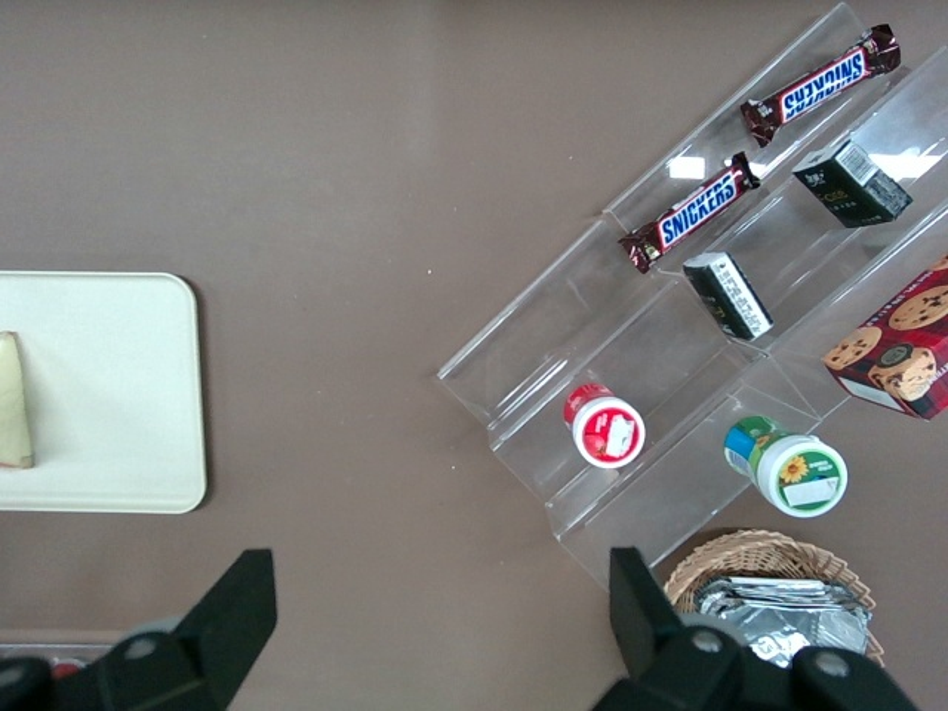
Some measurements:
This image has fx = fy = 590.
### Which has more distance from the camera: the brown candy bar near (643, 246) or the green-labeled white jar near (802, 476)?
The brown candy bar.

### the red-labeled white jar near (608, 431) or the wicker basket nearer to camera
The red-labeled white jar.

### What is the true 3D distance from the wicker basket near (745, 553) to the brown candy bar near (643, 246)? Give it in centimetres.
34.3 cm.

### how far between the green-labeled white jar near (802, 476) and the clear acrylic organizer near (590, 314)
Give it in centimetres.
26.5 cm.

